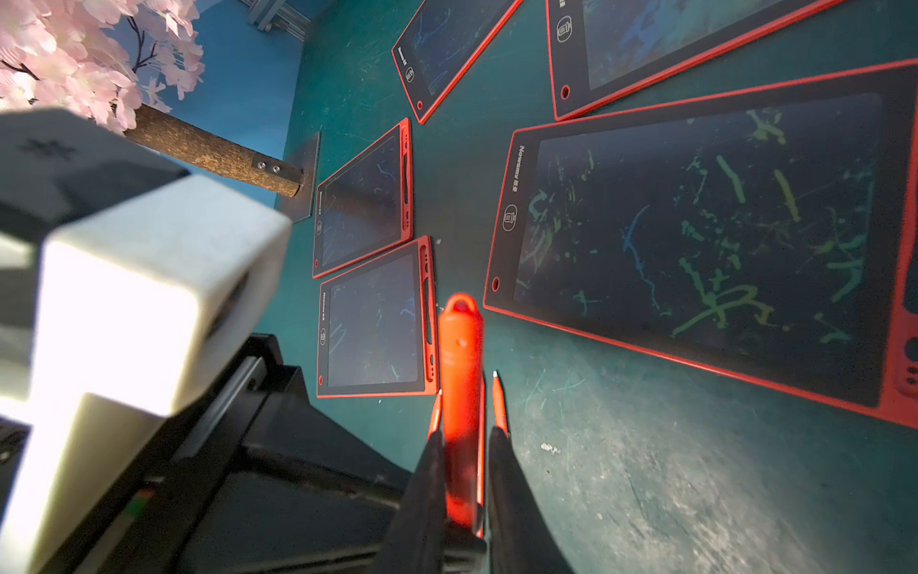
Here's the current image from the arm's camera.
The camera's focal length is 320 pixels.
How much approach distance remains between the fingertips and the writing tablet at pixel column 703, row 232 in inches?
4.3
Shift the hand to face the writing tablet at pixel column 703, row 232: how much over and up or down in inches? Use signs: + is right and down.
(5.3, -0.9)
